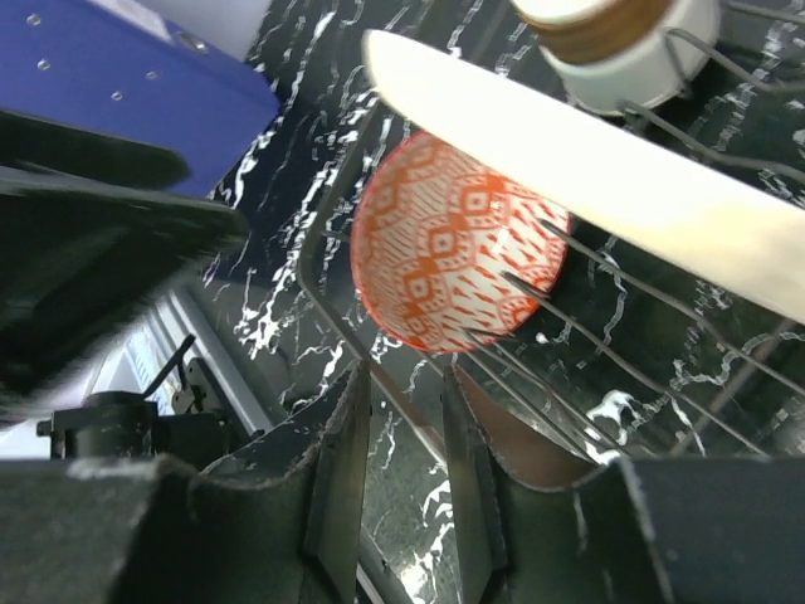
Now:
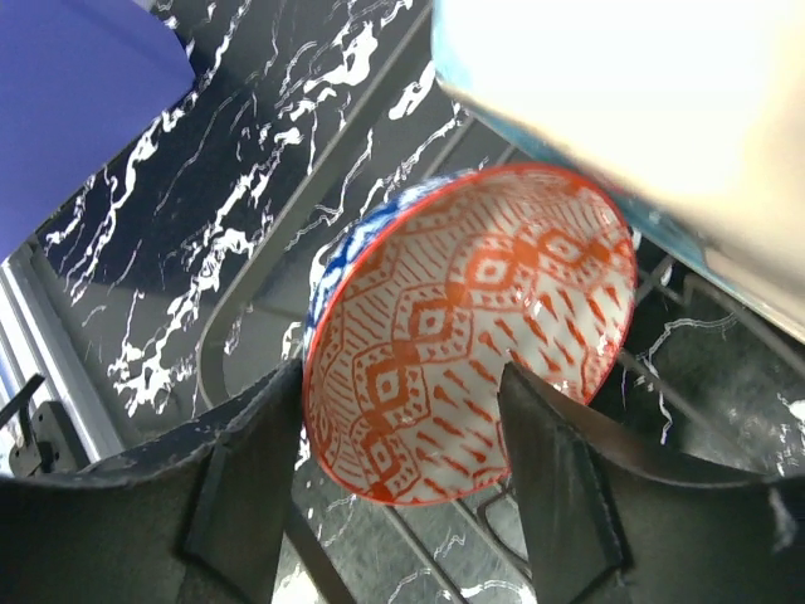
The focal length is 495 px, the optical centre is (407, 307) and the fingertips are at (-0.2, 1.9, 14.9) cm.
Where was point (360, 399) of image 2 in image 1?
[400, 294]
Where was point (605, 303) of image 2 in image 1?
[551, 205]
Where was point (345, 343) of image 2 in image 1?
[384, 258]
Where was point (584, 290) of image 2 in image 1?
[536, 198]
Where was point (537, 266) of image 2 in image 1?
[505, 191]
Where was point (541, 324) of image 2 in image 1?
[518, 231]
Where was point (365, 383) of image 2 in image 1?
[402, 285]
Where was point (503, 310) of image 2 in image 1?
[491, 227]
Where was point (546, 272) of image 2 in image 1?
[512, 193]
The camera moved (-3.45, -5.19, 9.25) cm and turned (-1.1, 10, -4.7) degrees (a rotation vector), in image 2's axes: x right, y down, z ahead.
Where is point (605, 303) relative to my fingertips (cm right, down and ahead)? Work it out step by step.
Match in image 1: (551, 205)
Lens distortion: small
With the camera's turn undone = (551, 205) rotated by (1.1, -10, 4.7) degrees = (469, 207)
Disparity in x = 469 - 605 = -136 px
Pixels from centre = 469 - 407 = 62 px
Depth = (focal length · move right - pixels from centre · move ahead) / disparity = (495 · (-3.45) - 62 · 9.25) / (-136) = (-1707.75 - 573.5) / (-136) = -2281.25 / (-136) = 16.8 cm
Right of the camera = (x - centre x) · depth / focal length = (605 - 407) · 16.8 / 495 = 6.7 cm
Down from the camera = (y - centre y) · depth / focal length = (303 - 307) · 16.8 / 495 = -0.1 cm
From the fingertips = (right, down, depth) - fingertips = (6.7, -0.1, 16.8) - (-0.2, 1.9, 14.9) = (6.9, -2.0, 1.9) cm
Is that point where the fingertips would close? no
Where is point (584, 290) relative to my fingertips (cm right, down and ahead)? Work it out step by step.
Match in image 1: (536, 198)
Lens distortion: small
With the camera's turn undone = (536, 198) rotated by (1.1, -10, 4.7) degrees = (456, 199)
Disparity in x = 456 - 584 = -128 px
Pixels from centre = 456 - 407 = 49 px
Depth = (focal length · move right - pixels from centre · move ahead) / disparity = (495 · (-3.45) - 49 · 9.25) / (-128) = (-1707.75 - 453.25) / (-128) = -2161 / (-128) = 16.9 cm
Right of the camera = (x - centre x) · depth / focal length = (584 - 407) · 16.9 / 495 = 6.0 cm
Down from the camera = (y - centre y) · depth / focal length = (290 - 307) · 16.9 / 495 = -0.6 cm
From the fingertips = (right, down, depth) - fingertips = (6.0, -0.6, 16.9) - (-0.2, 1.9, 14.9) = (6.2, -2.5, 2.0) cm
Is that point where the fingertips would close? no
